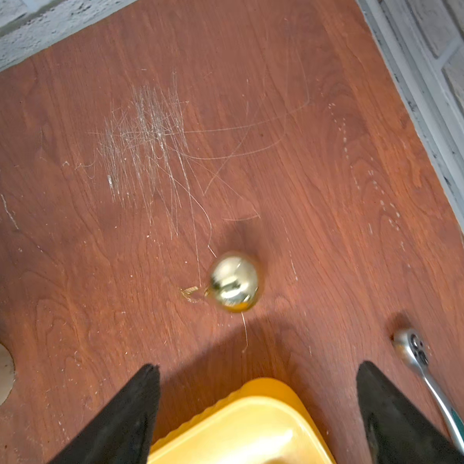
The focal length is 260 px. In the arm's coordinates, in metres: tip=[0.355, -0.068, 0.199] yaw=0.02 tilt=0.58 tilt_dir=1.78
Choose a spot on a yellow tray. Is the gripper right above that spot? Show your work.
Yellow tray: pixel (257, 429)
Spot straight below the gripper: (282, 299)
Gap right in the picture: about -0.024 m
Gap up in the picture: about -0.125 m
Picture right, in the arm's axes = (cos(yaw), sin(yaw)) = (cos(0.02), sin(0.02)) = (1.000, 0.020)
Picture up, in the arm's axes = (-sin(yaw), cos(yaw)) = (-0.020, 1.000)
Move = gap right * picture right + gap up * picture up = -0.024 * (1.000, 0.020) + (-0.125) * (-0.020, 1.000) = (-0.022, -0.125) m
Goal = tip + move = (0.355, -0.068) + (-0.022, -0.125) = (0.333, -0.193) m
Distance to move = sqrt((-0.022)^2 + (-0.125)^2) = 0.127 m
Lined up (within 0.02 m)? 0.127 >= 0.02, so no
